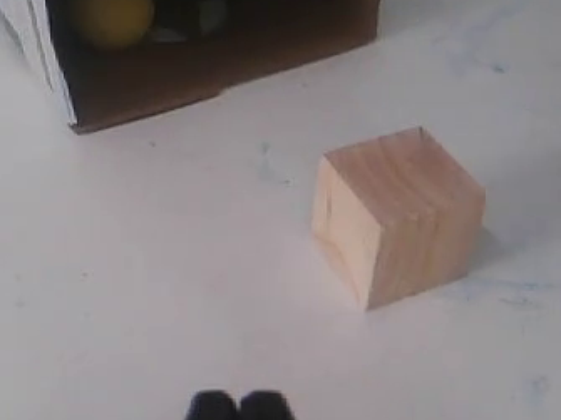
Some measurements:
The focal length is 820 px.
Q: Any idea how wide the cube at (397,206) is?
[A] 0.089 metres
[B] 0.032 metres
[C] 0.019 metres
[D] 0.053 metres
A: A
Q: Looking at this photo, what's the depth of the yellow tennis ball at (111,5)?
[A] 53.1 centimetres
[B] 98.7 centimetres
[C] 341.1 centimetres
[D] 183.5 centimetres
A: A
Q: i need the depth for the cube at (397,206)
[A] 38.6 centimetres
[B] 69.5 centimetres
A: A
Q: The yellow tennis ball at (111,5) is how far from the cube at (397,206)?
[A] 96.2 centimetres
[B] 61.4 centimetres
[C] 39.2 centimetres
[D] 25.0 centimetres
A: D
